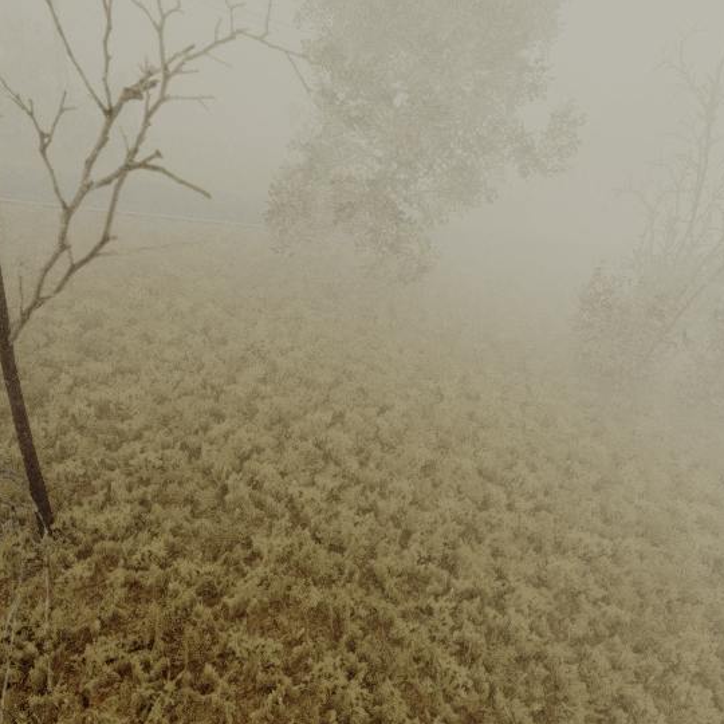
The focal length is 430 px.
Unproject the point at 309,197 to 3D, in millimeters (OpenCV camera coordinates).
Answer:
(-2048, -6364, 16182)

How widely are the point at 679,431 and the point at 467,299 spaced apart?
30.0 feet

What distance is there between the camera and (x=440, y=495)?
9.63 m

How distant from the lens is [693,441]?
44.1 feet

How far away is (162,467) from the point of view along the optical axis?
8.73 metres

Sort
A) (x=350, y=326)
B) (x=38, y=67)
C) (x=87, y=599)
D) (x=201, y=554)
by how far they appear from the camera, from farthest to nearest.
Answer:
(x=38, y=67) → (x=350, y=326) → (x=201, y=554) → (x=87, y=599)

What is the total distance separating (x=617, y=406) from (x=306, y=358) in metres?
10.7

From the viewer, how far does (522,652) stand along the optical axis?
7.20m

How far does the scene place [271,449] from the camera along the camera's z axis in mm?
9609

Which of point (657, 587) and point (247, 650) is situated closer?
point (247, 650)

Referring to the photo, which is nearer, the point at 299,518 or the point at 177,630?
the point at 177,630

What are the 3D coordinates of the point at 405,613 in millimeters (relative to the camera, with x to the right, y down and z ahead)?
(715, 4142, 7357)

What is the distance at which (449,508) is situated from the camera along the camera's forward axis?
9.29m

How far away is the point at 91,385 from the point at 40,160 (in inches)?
972

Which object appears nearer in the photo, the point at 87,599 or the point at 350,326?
the point at 87,599

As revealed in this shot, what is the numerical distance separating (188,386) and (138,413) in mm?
1444

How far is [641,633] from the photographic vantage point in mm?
7626

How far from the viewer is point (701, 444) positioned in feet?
45.2

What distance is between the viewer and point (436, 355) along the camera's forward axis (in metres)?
14.8

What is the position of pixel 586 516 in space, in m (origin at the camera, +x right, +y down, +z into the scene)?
(4.73, 3.24, 9.33)

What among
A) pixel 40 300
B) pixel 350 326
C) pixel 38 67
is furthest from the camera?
pixel 38 67

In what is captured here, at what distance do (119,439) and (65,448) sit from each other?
38.2 inches
